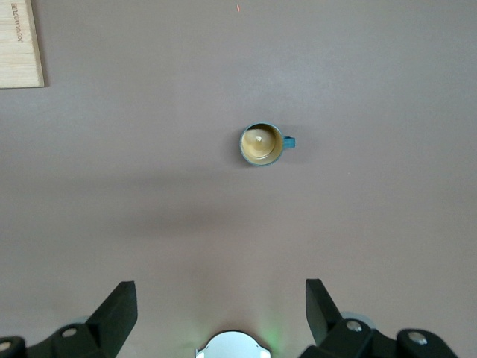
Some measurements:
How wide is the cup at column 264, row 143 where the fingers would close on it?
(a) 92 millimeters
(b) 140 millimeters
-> (a) 92 millimeters
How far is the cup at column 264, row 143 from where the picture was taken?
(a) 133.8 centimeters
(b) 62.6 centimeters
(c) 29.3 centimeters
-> (b) 62.6 centimeters
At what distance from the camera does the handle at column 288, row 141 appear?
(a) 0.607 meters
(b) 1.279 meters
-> (a) 0.607 meters
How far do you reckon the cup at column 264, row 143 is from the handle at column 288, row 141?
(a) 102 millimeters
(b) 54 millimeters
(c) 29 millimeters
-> (b) 54 millimeters
